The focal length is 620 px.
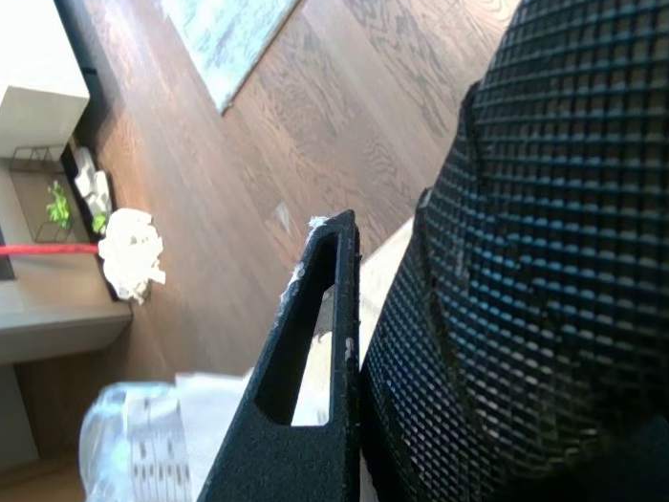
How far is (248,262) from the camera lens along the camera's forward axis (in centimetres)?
213.0

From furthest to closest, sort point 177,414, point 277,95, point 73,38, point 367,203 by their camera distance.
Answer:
1. point 73,38
2. point 277,95
3. point 367,203
4. point 177,414

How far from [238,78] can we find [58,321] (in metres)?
1.179

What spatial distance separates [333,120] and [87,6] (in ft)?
5.404

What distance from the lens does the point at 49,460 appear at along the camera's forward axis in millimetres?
3255

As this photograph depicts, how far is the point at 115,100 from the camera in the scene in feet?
8.871

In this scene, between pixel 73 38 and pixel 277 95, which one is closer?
pixel 277 95

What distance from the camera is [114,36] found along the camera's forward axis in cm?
266.9

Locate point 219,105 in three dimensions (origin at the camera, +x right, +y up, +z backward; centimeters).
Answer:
(-40.1, 51.1, -218.5)

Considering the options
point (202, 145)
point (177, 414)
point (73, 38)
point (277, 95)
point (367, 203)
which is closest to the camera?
point (177, 414)

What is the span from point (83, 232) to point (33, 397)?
1.346m

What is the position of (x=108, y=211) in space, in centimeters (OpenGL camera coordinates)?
(-98.7, 17.3, -274.4)

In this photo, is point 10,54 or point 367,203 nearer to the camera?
point 367,203

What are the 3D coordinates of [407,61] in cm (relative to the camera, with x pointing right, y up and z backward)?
(19.3, 49.6, -160.5)

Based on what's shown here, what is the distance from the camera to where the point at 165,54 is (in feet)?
7.880

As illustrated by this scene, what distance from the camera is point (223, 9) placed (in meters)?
2.135

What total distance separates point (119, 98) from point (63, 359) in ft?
4.752

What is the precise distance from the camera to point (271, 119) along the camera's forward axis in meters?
1.996

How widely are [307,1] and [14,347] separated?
1.686 m

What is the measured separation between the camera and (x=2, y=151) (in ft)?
8.862

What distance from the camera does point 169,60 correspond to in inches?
93.85

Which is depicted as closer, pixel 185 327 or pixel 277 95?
pixel 277 95

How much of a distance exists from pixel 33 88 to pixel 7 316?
91.7 centimetres
